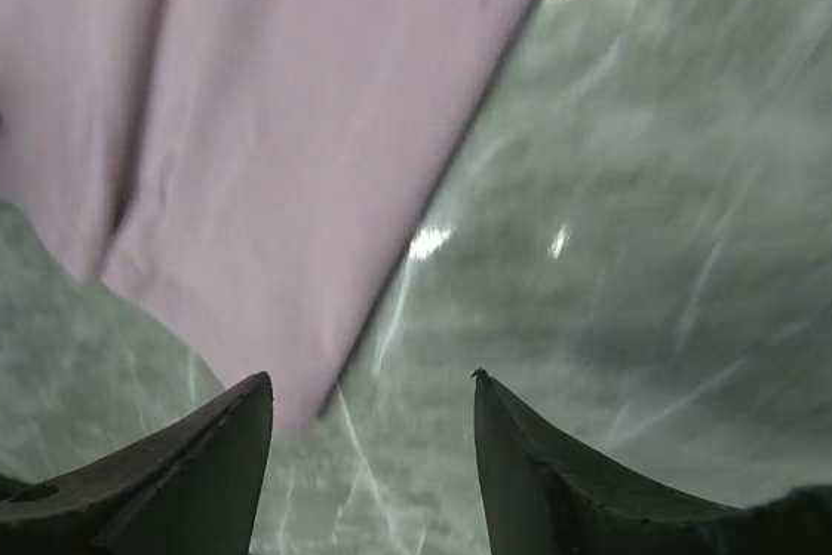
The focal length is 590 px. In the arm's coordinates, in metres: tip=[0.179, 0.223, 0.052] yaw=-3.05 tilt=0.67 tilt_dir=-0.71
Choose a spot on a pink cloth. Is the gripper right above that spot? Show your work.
Pink cloth: at (226, 140)
Spot straight below the gripper: (436, 334)
Error right in the picture ≈ -0.076 m
Error up in the picture ≈ 0.054 m
Picture right, in the arm's axes = (cos(yaw), sin(yaw)) = (cos(-3.05), sin(-3.05)) = (-0.996, -0.091)
Picture up, in the arm's axes = (-sin(yaw), cos(yaw)) = (0.091, -0.996)
Move = error right × picture right + error up × picture up = -0.076 × (-0.996, -0.091) + 0.054 × (0.091, -0.996) = (0.081, -0.047) m
Goal = tip + move = (0.179, 0.223) + (0.081, -0.047) = (0.260, 0.176) m
Length of the move = √(0.081² + (-0.047)²) = 0.094 m
Lined up (within 0.02 m)? 0.094 ≥ 0.02, so no
